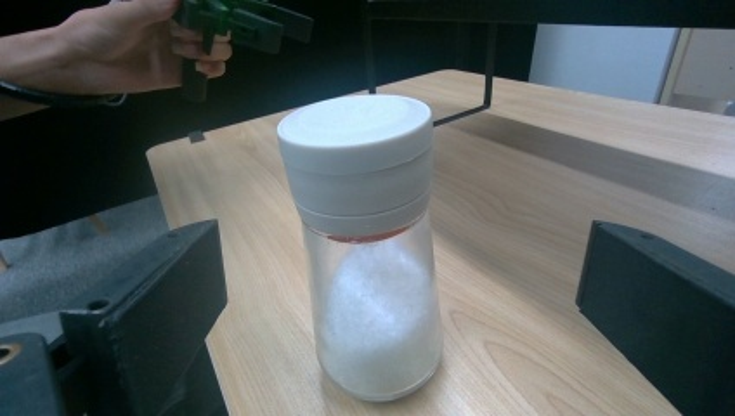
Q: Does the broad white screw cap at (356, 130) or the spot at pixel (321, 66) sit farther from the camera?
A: The spot at pixel (321, 66)
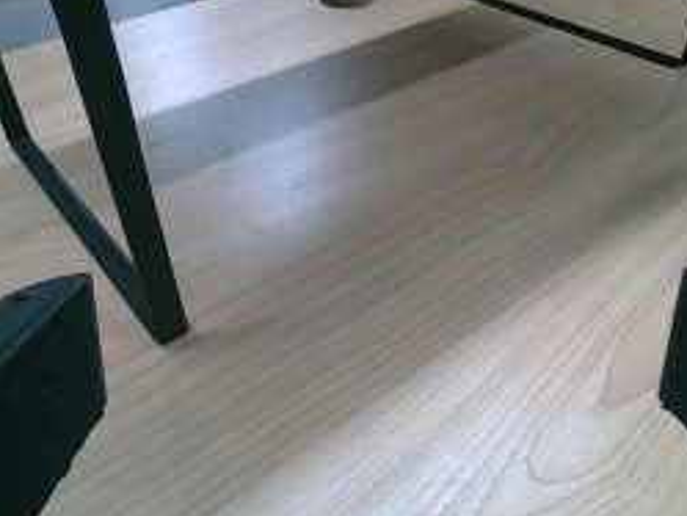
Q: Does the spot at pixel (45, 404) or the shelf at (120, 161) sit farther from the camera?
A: The shelf at (120, 161)
